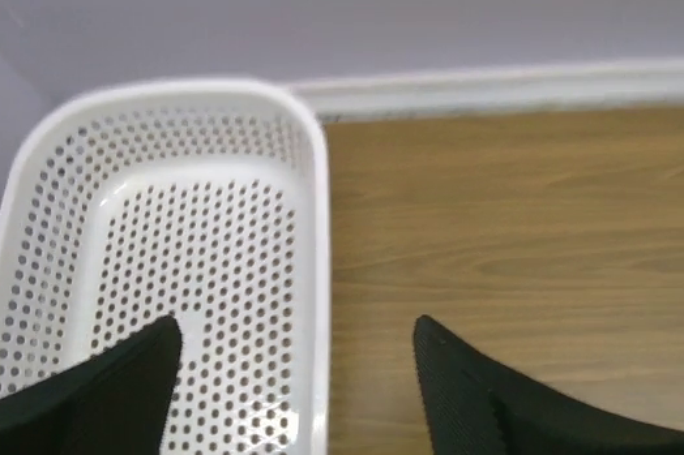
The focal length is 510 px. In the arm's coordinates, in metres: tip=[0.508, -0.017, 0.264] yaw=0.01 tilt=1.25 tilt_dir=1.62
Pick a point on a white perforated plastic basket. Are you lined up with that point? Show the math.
White perforated plastic basket: pixel (159, 198)
Spot straight below the gripper: (346, 401)
Gap right in the picture ≈ -0.161 m
Gap up in the picture ≈ 0.179 m
Picture right, in the arm's axes = (cos(yaw), sin(yaw)) = (cos(0.01), sin(0.01)) = (1.000, 0.010)
Picture up, in the arm's axes = (-sin(yaw), cos(yaw)) = (-0.010, 1.000)
Move = gap right * picture right + gap up * picture up = -0.161 * (1.000, 0.010) + 0.179 * (-0.010, 1.000) = (-0.163, 0.177) m
Goal = tip + move = (0.508, -0.017) + (-0.163, 0.177) = (0.345, 0.160) m
Distance to move = sqrt((-0.163)^2 + 0.177^2) = 0.241 m
Lined up (within 0.02 m)? 0.241 >= 0.02, so no
